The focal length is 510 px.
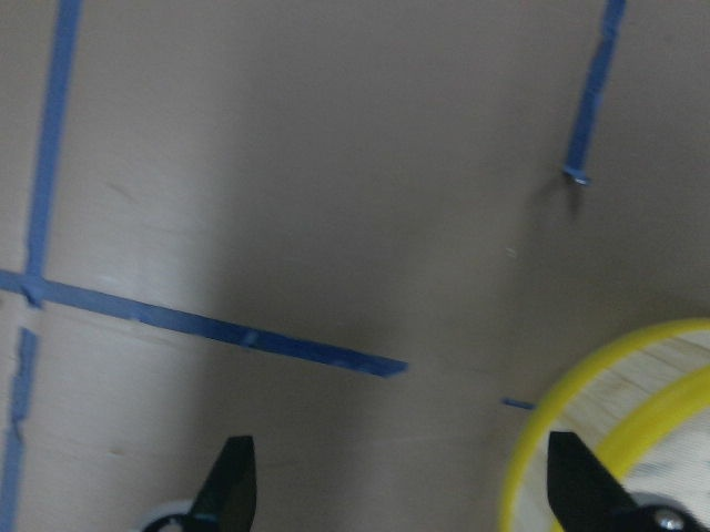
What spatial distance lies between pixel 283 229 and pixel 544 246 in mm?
130

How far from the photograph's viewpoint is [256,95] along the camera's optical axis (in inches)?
9.58

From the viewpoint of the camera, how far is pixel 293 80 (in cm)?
24.3

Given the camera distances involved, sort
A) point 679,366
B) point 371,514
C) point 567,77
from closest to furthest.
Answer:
point 679,366 → point 567,77 → point 371,514

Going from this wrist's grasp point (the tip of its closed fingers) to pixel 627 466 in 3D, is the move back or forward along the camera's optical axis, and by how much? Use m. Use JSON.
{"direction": "forward", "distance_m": 0.037}

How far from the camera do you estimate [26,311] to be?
250 millimetres

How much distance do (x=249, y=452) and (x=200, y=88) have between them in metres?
0.17

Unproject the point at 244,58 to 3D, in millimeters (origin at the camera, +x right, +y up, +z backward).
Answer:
(-53, 99, -241)

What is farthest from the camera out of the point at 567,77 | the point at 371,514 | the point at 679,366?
the point at 371,514

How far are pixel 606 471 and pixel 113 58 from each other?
0.834ft

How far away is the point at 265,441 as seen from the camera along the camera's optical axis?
0.26 m

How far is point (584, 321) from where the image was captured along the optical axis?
0.26 meters

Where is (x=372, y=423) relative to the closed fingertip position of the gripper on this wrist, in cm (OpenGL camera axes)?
(-0.5, -2.3, -10.4)

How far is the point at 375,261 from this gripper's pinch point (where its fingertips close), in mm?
113

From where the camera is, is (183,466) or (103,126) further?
(183,466)

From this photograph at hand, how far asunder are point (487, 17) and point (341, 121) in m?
0.09

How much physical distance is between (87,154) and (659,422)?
0.897ft

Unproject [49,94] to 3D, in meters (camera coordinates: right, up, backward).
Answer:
(-0.144, 0.081, -0.239)

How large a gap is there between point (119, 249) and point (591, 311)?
9.34 inches

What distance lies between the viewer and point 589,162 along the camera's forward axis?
0.25 meters

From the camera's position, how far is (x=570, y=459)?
132 mm

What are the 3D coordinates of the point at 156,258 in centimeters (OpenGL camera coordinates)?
(-9.7, 0.4, -25.0)

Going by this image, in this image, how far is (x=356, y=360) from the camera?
0.26 meters

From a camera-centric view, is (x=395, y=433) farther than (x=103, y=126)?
Yes

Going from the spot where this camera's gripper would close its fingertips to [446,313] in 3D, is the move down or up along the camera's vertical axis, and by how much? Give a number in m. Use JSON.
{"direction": "up", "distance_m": 0.035}

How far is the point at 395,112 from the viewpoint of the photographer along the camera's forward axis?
24.7 centimetres

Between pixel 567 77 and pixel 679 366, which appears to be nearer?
pixel 679 366
